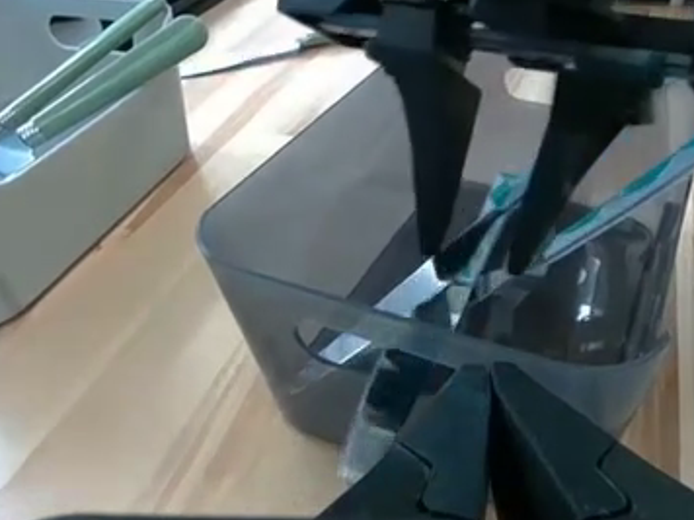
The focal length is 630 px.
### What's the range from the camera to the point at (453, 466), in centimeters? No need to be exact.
Maybe 7 cm.

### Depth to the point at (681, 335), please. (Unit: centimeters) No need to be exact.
Maybe 24 cm.

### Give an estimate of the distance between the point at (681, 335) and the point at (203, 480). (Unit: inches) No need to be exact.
Approximately 8 in.

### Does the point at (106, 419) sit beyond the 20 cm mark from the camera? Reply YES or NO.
YES

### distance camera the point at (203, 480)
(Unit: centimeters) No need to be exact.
Around 22 cm.

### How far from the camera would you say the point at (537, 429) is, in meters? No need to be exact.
Close to 0.07 m.

